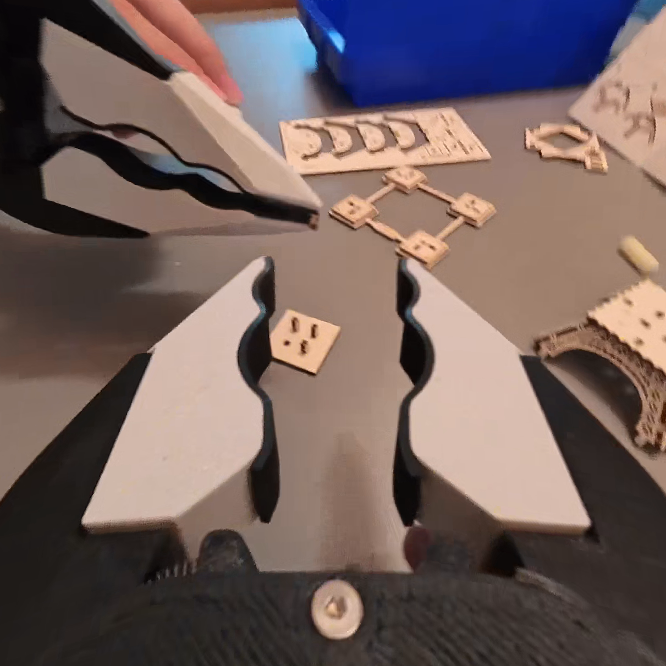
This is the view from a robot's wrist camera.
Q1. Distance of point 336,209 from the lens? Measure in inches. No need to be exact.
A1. 12

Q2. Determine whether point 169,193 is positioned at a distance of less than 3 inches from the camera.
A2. no

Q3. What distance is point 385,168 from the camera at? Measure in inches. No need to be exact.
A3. 14

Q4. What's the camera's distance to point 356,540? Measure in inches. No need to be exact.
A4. 7

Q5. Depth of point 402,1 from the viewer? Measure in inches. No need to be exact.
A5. 13

